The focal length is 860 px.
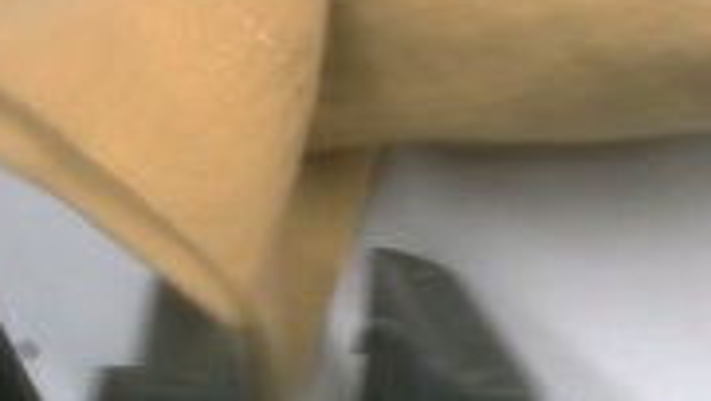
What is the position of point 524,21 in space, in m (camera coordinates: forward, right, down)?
(0.095, 0.017, -0.019)

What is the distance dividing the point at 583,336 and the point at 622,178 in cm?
2.6

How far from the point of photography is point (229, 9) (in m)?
0.092

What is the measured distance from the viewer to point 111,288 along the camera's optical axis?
126mm

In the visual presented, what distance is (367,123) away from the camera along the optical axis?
0.342ft

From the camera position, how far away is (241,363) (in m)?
0.087

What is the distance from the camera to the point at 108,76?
0.089m

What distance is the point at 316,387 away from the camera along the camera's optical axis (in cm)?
10.2

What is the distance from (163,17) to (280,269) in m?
0.032

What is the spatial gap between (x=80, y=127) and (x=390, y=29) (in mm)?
35

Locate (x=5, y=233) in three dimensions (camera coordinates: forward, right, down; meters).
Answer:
(0.129, -0.055, 0.005)

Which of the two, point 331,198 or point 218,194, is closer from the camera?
point 218,194

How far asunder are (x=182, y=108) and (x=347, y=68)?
20 mm

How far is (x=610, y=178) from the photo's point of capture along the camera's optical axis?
0.137 meters

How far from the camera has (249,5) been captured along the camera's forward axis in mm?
92

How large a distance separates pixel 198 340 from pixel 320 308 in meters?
0.024

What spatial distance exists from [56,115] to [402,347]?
0.043 metres

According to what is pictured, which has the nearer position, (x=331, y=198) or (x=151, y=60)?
(x=151, y=60)

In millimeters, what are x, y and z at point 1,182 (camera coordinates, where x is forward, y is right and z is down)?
(132, -57, -3)

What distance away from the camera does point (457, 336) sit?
8.5 centimetres

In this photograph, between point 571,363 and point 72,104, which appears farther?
point 571,363
